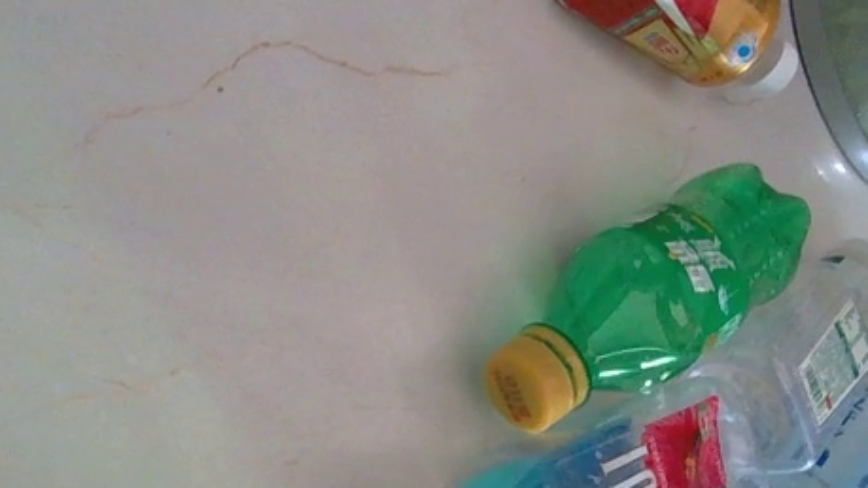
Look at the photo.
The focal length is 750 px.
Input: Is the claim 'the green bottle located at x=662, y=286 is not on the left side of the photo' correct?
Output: yes
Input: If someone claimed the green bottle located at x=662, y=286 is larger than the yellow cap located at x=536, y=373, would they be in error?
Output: no
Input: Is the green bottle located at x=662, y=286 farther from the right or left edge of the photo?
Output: left
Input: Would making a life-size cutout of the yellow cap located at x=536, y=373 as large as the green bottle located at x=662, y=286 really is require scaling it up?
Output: yes
